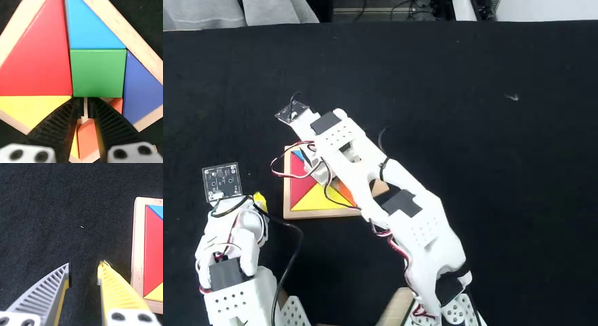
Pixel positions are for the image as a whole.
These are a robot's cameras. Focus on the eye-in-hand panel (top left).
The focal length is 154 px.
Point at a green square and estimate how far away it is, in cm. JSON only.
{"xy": [98, 72], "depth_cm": 11.8}
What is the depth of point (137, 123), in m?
0.136
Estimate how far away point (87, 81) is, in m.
0.121
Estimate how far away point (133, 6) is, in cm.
10.4
